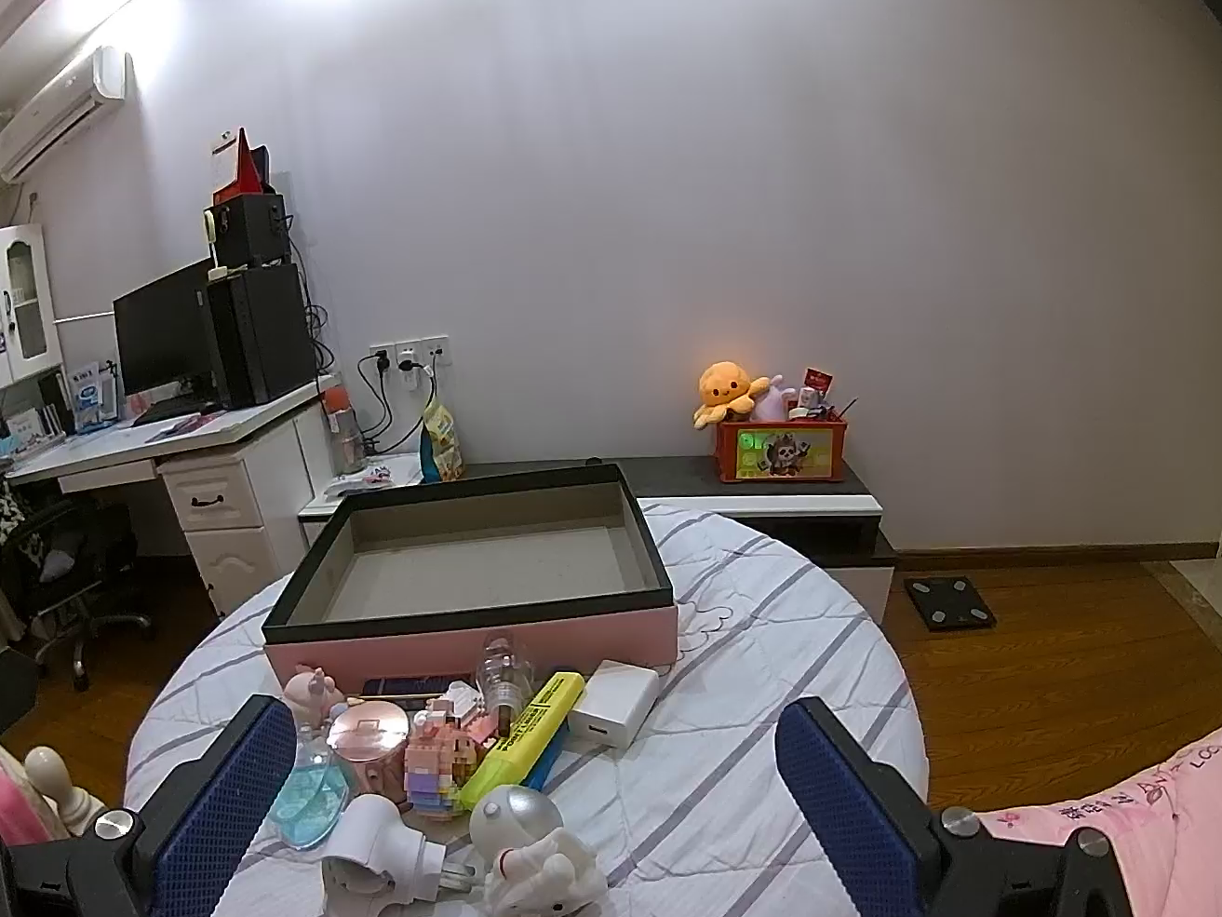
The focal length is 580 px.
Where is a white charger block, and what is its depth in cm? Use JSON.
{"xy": [618, 697], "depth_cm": 32.7}
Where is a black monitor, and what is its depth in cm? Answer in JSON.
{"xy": [158, 319], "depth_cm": 148.5}
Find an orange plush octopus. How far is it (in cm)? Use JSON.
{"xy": [727, 390], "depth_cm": 131.9}
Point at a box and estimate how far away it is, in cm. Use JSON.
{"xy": [804, 450], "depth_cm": 130.2}
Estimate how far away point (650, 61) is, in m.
1.096
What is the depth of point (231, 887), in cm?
23.5
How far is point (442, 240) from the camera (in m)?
1.424
